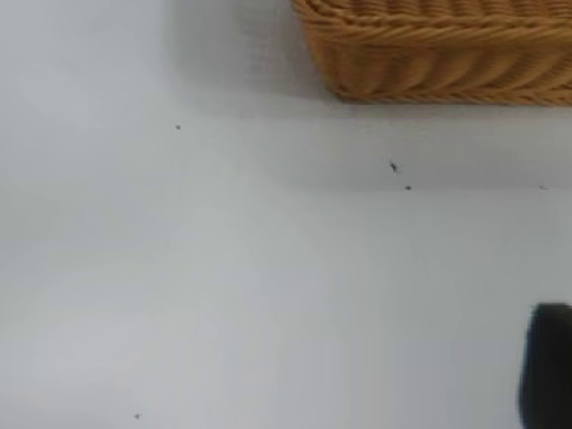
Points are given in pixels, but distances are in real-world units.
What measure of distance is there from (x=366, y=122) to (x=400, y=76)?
1.37 inches

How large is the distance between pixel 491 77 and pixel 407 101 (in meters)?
0.046

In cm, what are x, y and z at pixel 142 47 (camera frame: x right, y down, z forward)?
(-8.1, -9.5, 44.7)

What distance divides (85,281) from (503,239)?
19.9cm

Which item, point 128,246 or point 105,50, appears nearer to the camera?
point 128,246

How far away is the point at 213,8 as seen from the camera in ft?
1.551

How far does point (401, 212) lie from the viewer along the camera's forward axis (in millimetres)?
395

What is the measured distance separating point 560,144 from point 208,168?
0.187 meters

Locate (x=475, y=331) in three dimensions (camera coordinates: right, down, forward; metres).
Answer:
(0.084, 0.052, 0.362)

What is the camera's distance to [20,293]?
351 mm

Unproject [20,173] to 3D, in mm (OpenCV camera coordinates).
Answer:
(-131, -20, 389)

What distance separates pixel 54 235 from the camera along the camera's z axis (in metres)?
0.370

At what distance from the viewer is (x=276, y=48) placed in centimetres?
45.4

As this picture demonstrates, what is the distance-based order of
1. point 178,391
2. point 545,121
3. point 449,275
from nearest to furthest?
point 178,391 → point 449,275 → point 545,121

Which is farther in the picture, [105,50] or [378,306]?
[105,50]

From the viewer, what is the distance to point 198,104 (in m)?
0.426

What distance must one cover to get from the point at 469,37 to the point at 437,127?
78 millimetres

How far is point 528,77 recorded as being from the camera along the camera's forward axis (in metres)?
0.412

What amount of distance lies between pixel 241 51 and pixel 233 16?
0.031 metres

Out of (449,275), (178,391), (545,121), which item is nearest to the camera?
(178,391)

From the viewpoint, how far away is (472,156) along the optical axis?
0.419m

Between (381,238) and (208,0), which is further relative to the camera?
(208,0)

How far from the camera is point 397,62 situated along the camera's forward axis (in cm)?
38.6
